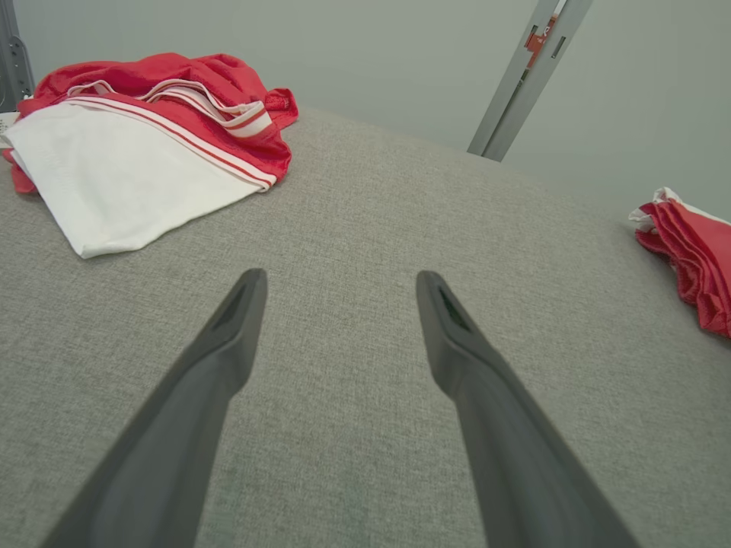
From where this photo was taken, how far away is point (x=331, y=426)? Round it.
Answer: 17 cm
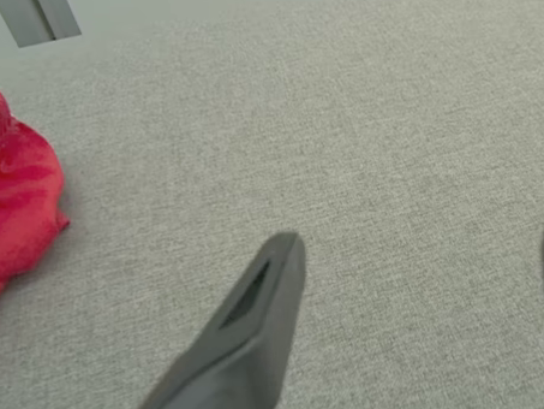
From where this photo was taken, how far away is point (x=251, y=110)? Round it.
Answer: 33 cm
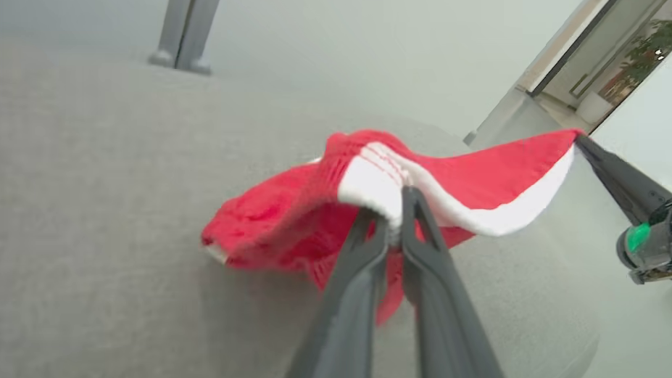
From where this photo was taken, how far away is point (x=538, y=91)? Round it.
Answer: 415 cm
